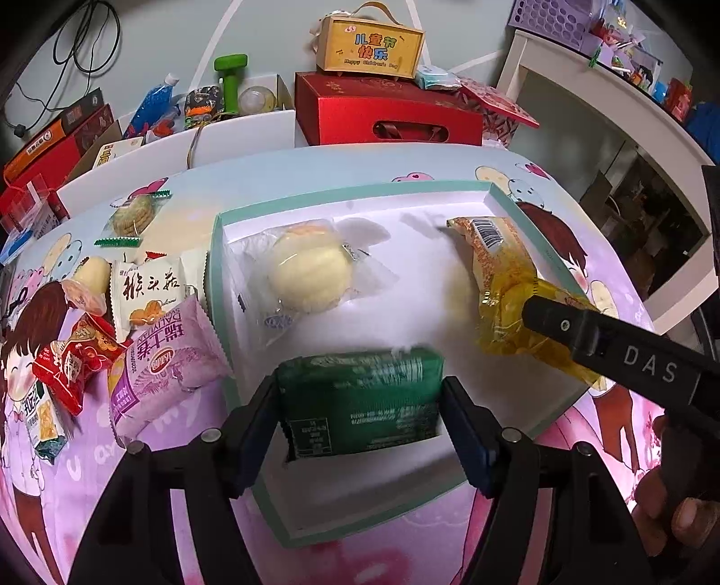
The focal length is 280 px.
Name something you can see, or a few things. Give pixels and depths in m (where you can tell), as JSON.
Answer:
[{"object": "barcode", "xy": [487, 231], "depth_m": 0.201}, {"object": "cookie", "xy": [131, 216], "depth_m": 0.199}, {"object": "yellow box", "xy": [374, 45]}, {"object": "red gift box", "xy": [387, 117], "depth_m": 0.374}, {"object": "green packet", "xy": [360, 383], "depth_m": 0.104}, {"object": "purple packet", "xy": [167, 360], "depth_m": 0.117}]

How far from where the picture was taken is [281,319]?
0.563 feet

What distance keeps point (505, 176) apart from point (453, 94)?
12.81 inches

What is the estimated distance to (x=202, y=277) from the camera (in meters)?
0.18

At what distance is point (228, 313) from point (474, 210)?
0.27 m

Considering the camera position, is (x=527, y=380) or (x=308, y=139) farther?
(x=308, y=139)

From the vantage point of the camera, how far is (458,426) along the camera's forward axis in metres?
0.09

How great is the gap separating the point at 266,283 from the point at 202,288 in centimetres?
5.7

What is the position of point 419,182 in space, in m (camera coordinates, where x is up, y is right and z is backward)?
(0.125, 0.060, -0.249)

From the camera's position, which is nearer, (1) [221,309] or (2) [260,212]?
(1) [221,309]

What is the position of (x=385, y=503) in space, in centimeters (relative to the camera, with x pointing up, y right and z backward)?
(-11.1, 1.5, -13.0)

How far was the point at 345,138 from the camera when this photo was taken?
0.38 metres

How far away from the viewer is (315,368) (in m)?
0.10

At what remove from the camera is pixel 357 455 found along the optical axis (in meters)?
0.15

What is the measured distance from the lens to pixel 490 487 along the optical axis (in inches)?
2.38

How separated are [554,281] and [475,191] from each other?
0.436ft

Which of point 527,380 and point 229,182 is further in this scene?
point 229,182

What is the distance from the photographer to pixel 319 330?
0.603ft
